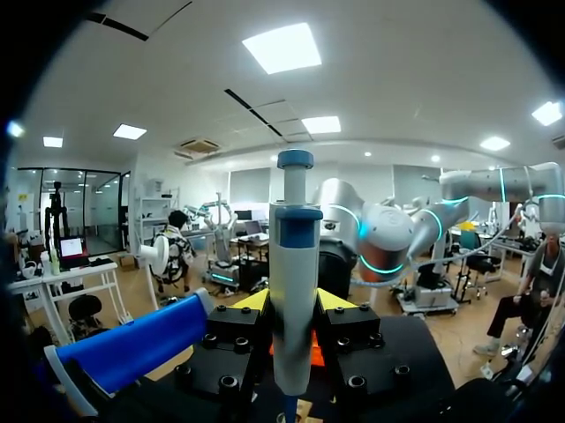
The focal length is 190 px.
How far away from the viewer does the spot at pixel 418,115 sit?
Approximately 6.7 feet.
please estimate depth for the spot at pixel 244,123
Approximately 9.2 feet.
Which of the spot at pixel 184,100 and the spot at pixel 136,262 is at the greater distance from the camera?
The spot at pixel 136,262.
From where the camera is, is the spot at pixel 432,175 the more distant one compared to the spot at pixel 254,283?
Yes.
